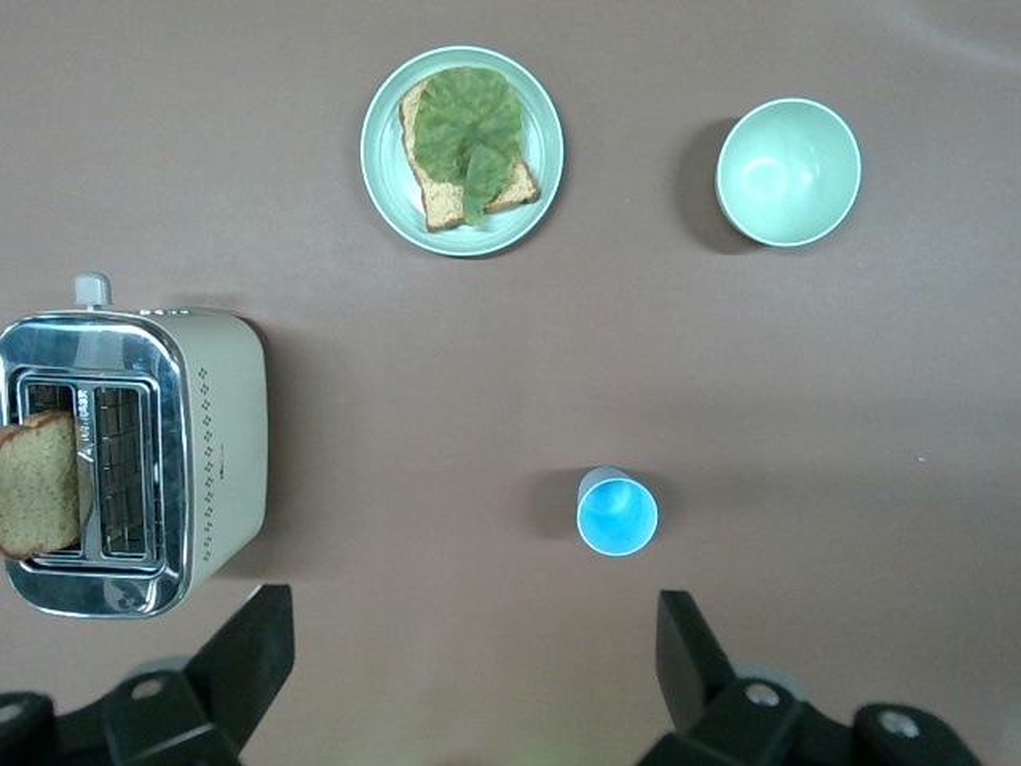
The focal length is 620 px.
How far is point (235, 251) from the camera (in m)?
0.642
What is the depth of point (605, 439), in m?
0.666
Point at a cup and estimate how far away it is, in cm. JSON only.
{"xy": [614, 514], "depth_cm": 64.4}
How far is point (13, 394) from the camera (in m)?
0.484
